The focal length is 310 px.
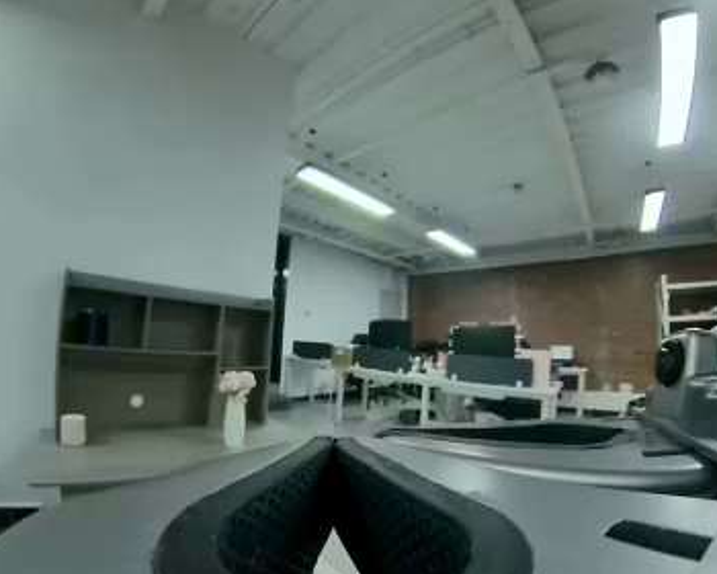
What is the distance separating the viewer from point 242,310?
1391mm

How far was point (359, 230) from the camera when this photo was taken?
176.18 inches

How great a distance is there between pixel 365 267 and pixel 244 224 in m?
4.376

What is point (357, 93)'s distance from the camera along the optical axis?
6.666ft

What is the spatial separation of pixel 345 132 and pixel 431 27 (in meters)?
1.215

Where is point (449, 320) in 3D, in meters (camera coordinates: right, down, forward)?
(1.735, 0.638, 5.819)

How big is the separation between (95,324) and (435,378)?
2771mm

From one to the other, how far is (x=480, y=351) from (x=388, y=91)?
230.7cm

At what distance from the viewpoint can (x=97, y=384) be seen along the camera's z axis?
0.920 meters

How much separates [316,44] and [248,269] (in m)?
1.461

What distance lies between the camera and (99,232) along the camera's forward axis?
971mm

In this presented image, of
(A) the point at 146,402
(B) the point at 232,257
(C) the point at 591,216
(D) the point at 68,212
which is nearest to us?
(D) the point at 68,212

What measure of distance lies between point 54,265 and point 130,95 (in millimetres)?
838

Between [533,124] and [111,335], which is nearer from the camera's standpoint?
[111,335]

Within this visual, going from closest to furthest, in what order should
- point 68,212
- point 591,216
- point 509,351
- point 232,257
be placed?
point 68,212 < point 232,257 < point 509,351 < point 591,216

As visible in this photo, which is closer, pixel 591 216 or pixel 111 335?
pixel 111 335

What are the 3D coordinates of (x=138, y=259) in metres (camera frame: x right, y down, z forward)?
(-0.904, -0.117, 1.088)

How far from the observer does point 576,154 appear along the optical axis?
2476mm

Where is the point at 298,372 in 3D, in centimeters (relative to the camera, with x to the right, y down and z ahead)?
(-92.4, 132.9, 464.2)

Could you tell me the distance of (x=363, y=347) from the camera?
3620mm

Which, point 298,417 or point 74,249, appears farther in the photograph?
point 298,417

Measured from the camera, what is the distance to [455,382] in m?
2.789

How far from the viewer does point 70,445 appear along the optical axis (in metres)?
0.697
